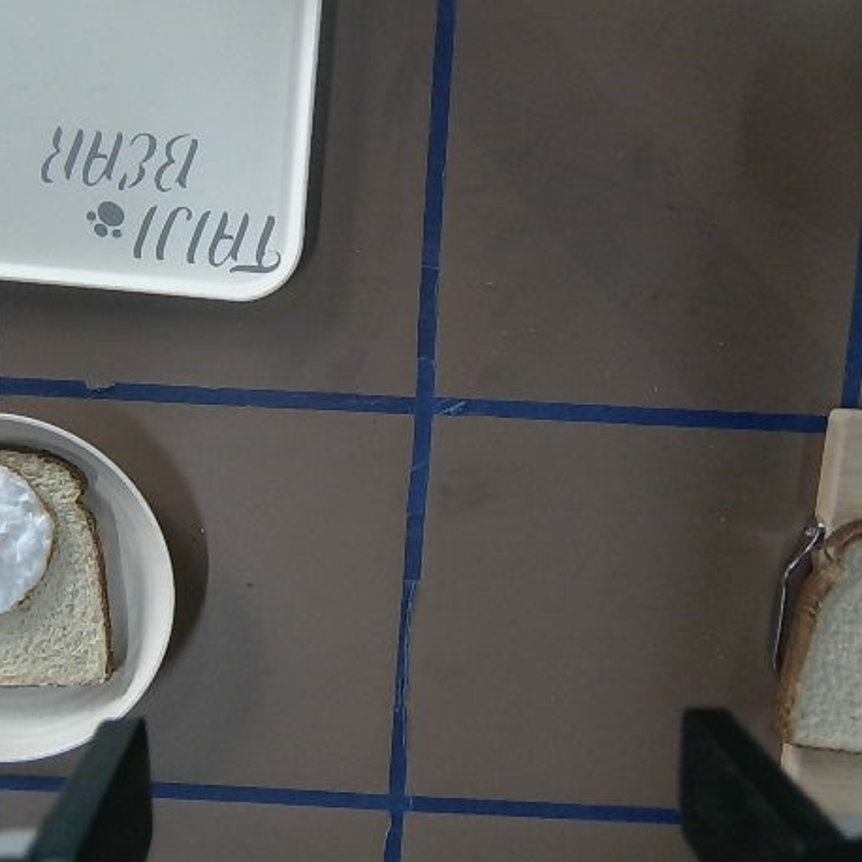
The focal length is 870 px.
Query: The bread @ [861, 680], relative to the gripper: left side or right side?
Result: Right
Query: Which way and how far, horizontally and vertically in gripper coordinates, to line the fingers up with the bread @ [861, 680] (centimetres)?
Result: 26.9 cm right, 11.4 cm down
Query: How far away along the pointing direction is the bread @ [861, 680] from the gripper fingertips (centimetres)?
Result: 30.4 cm
